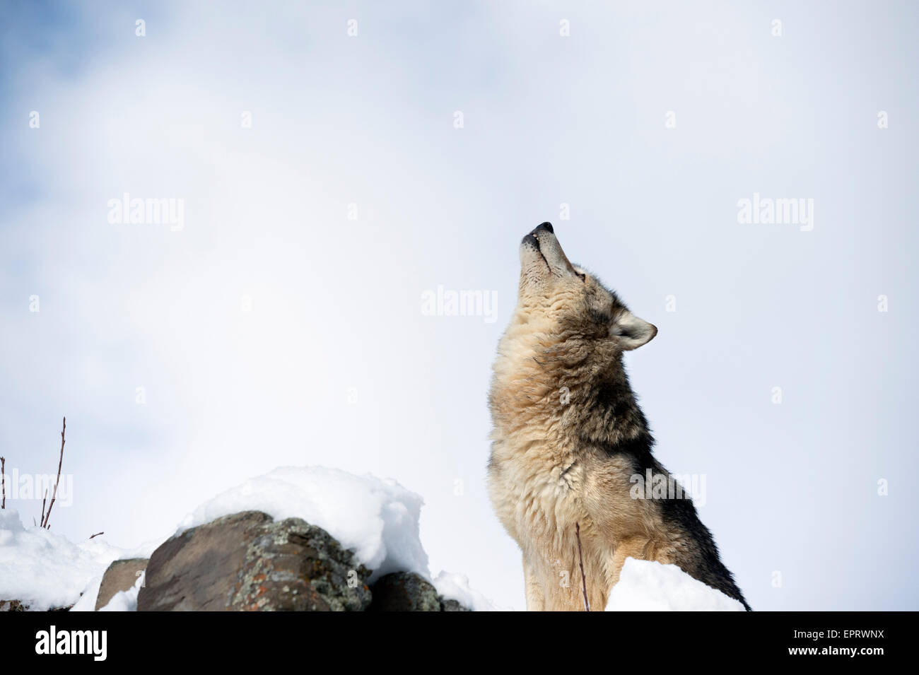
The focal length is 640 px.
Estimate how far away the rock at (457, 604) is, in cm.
441.4
